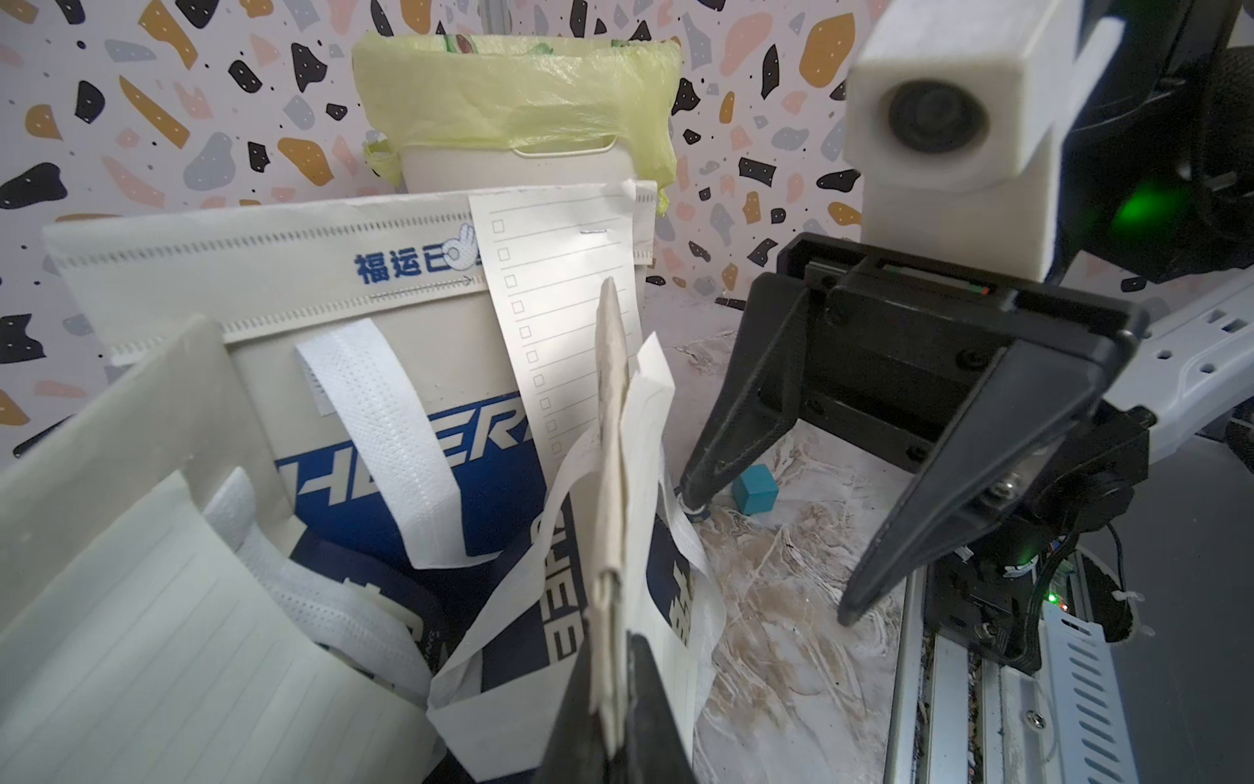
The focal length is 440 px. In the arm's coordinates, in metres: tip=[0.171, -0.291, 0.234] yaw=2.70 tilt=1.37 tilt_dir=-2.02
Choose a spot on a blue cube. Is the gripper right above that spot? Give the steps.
Blue cube: pixel (754, 492)
Where the gripper would land: below the picture
Gap right in the picture ≈ 0.125 m
Gap up in the picture ≈ 0.212 m
Picture right, in the arm's axes = (cos(yaw), sin(yaw)) = (cos(2.70), sin(2.70)) = (-0.904, 0.427)
Picture up, in the arm's axes = (-sin(yaw), cos(yaw)) = (-0.427, -0.904)
Move = gap right × picture right + gap up × picture up = 0.125 × (-0.904, 0.427) + 0.212 × (-0.427, -0.904) = (-0.204, -0.138) m
Goal = tip + move = (0.171, -0.291) + (-0.204, -0.138) = (-0.033, -0.429) m
Length of the move = √((-0.204)² + (-0.138)²) = 0.246 m
Lined up (within 0.02 m)? 0.246 ≥ 0.02, so no
